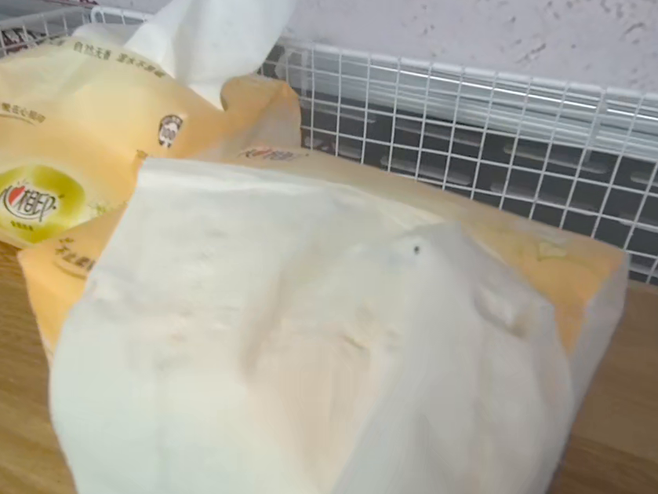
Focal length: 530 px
Along the optical axis, point (590, 100) is offset behind point (23, 409) by 242 millimetres.
Between point (491, 108) and point (186, 369), the nearer to the camera turns out to be point (186, 369).
Ranking point (184, 316) and point (576, 205) by depth, the farther comes out as point (576, 205).
The distance from the camera to point (518, 39) is 414 millimetres.
